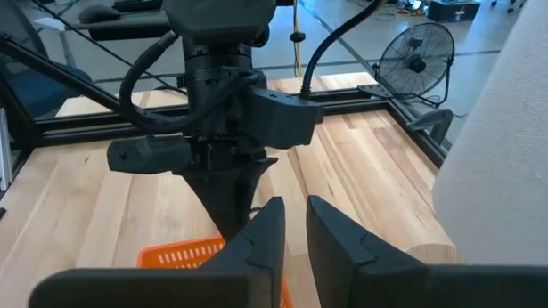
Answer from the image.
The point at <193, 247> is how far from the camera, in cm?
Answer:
33.3 centimeters
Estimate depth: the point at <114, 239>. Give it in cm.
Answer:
39.3 centimeters
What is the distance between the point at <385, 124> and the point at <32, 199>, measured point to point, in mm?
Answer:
649 millimeters
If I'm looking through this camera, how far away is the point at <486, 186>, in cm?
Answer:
17.7 centimeters
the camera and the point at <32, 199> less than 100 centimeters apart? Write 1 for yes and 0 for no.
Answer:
1
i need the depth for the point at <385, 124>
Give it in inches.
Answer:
23.9 inches
